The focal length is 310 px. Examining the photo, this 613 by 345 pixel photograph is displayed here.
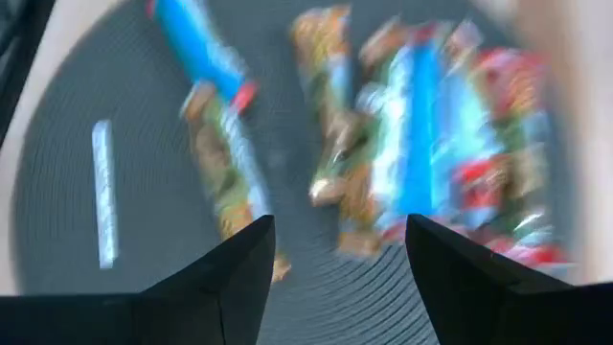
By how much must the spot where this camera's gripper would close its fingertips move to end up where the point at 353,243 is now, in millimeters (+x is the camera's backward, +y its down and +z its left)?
(-66, 21, -14)

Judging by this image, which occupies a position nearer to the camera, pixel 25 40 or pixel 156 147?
pixel 156 147

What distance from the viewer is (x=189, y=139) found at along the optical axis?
221mm

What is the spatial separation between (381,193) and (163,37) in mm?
210

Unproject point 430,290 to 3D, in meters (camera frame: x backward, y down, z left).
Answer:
(-0.087, 0.033, -0.033)

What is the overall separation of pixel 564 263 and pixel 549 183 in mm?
47

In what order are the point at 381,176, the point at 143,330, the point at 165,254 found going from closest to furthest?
the point at 143,330 < the point at 381,176 < the point at 165,254

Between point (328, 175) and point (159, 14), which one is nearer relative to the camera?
point (328, 175)

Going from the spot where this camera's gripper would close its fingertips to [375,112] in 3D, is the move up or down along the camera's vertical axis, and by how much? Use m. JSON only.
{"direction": "up", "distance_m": 0.054}

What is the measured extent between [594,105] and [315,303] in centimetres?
22.0

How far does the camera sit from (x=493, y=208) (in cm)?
17.3

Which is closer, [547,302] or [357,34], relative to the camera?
[547,302]

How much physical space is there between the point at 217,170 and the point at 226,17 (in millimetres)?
133

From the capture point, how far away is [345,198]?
0.183 metres

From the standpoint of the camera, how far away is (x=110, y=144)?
0.739 feet

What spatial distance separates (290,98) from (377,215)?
0.353 feet

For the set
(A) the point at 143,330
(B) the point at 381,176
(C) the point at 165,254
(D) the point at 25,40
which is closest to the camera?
(A) the point at 143,330

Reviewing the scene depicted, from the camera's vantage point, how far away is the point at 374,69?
0.661 feet

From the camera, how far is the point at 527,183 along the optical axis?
0.168 m

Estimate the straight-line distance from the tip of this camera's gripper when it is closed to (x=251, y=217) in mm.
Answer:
81

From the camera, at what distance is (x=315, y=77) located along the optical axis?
0.204m

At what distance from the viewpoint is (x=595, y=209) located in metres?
0.185

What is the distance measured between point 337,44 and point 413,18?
0.223 ft

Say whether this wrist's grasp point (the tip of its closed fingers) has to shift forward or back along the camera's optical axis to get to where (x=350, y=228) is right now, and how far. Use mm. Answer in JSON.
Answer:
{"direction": "forward", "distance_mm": 68}

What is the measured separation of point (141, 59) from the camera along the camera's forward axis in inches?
9.51

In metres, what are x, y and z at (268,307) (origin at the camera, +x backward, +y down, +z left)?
(-0.188, 0.081, 0.026)

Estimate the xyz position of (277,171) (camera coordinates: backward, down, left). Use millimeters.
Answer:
(-209, -1, 23)
